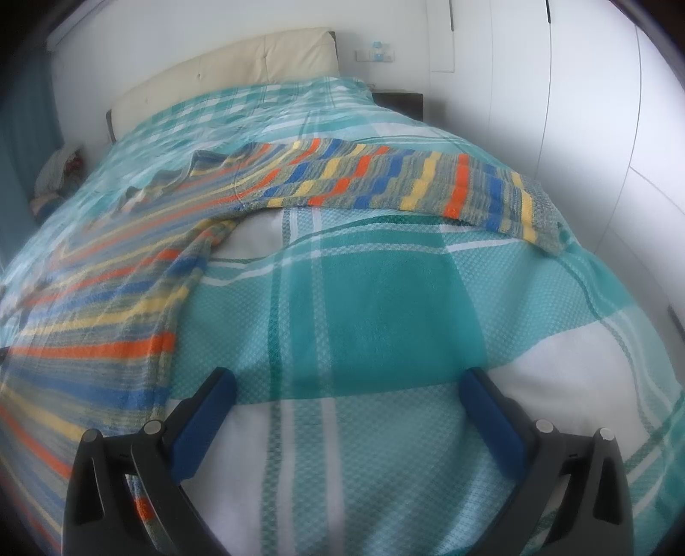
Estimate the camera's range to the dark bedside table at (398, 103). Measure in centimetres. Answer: 116.2 centimetres
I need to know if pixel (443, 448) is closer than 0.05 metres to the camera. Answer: no
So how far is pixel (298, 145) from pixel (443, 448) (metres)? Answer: 0.296 metres
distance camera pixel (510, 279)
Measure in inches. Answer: 4.5 inches
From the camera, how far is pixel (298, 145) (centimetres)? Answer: 25.7 centimetres
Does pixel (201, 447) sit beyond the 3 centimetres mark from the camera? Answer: yes
